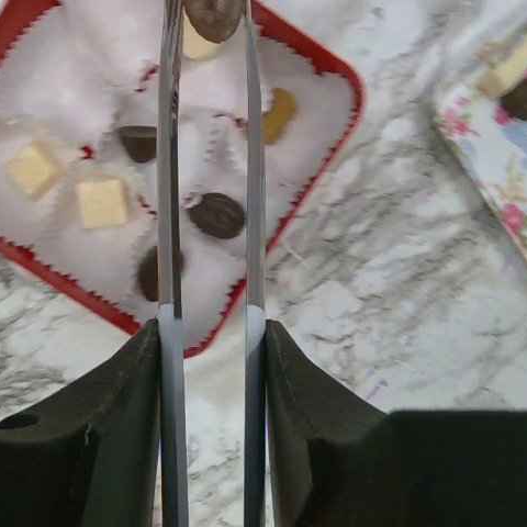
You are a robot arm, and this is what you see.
Operator: Sliding the dark round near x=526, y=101 straight sideways out of the frame, which way is the longer trip, right or left?
[A] right [B] left
Robot: [B] left
Operator: Choose true or false: the brown chocolate near x=219, y=216 is to the left of the dark chocolate near x=138, y=136.
[A] true [B] false
Robot: [B] false
Operator: Suppose the image is mirrored across its horizontal midline. Is the dark round then right or left of centre?
[A] left [B] right
Robot: [B] right
Operator: Would the brown chocolate near x=219, y=216 have to shift right in the image to move horizontally toward the dark chocolate near x=138, y=136?
[A] yes [B] no
Robot: [B] no
